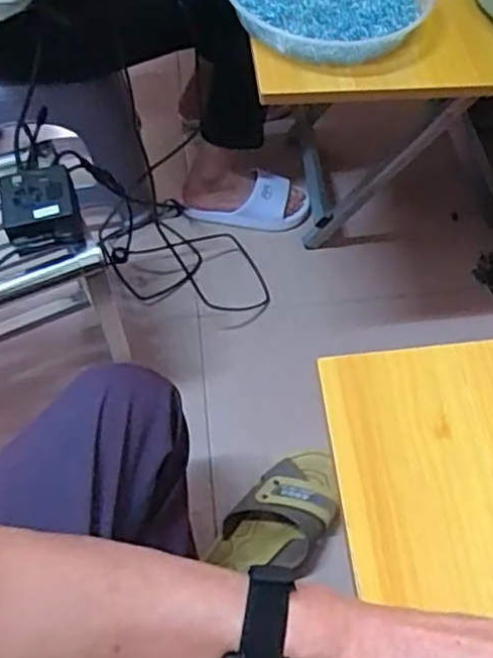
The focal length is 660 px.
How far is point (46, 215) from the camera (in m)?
0.699
